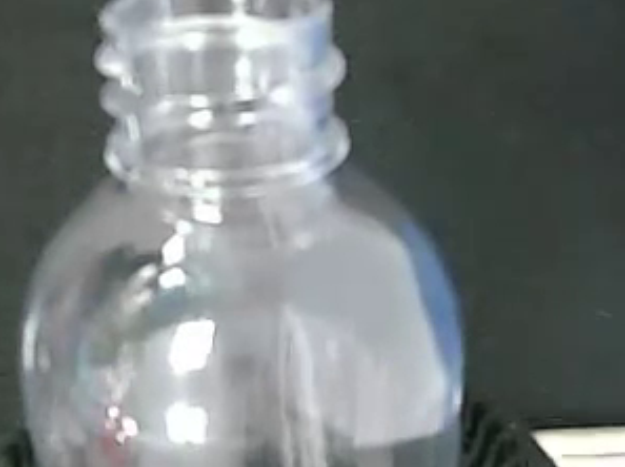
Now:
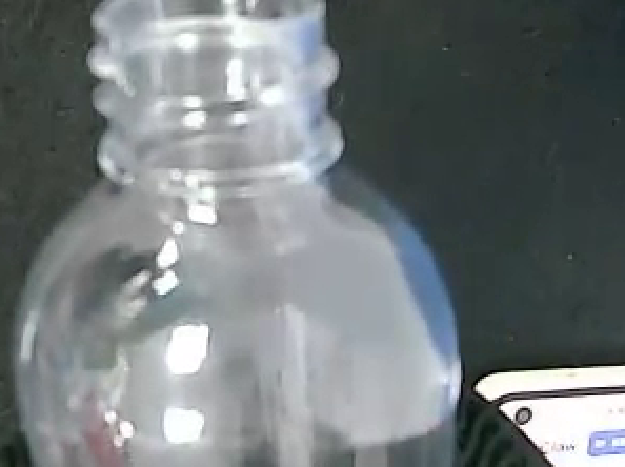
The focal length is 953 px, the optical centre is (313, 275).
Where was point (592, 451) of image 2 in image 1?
out of view
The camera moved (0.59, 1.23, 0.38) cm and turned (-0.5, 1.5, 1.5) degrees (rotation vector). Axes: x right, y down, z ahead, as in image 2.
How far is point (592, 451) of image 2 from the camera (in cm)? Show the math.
In image 1: out of view, so can't triangulate
Depth: about 25.9 cm
